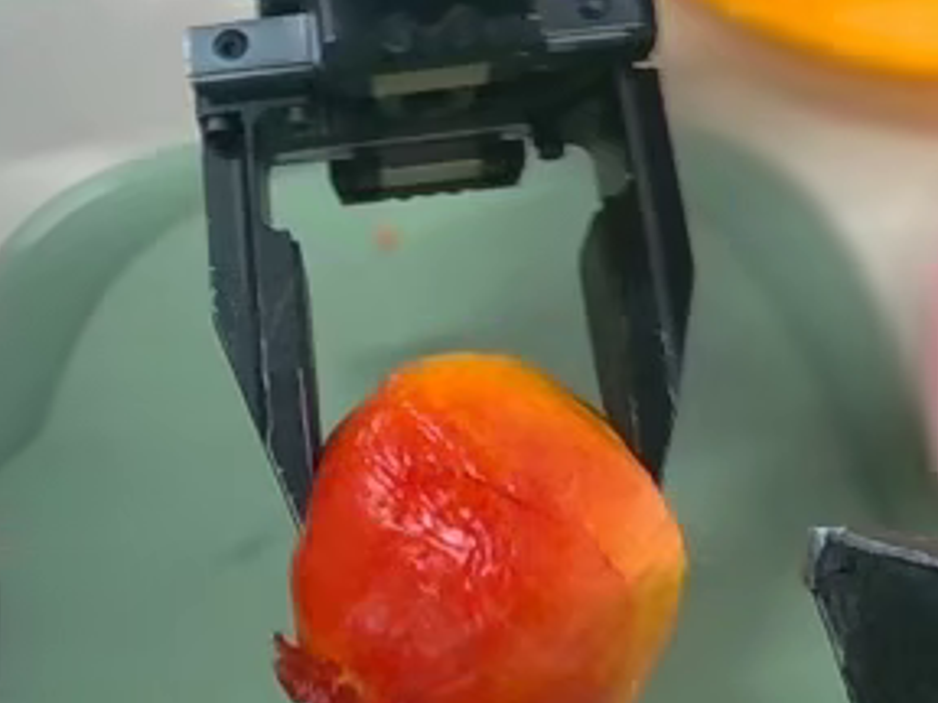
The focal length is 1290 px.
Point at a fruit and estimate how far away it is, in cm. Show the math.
Pixel: (490, 564)
Opposite edges: (302, 537), (675, 611)
Size in pixels = √((675 − 302)² + (611 − 537)²) = 380 px
Physical size ≈ 5.6 cm
Distance from the camera = focal length × physical size / size in pixels = 1290 × 5.6 / 380 = 19.0 cm
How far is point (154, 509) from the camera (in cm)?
26.7
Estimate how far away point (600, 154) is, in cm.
21.2
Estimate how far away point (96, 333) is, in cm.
29.6
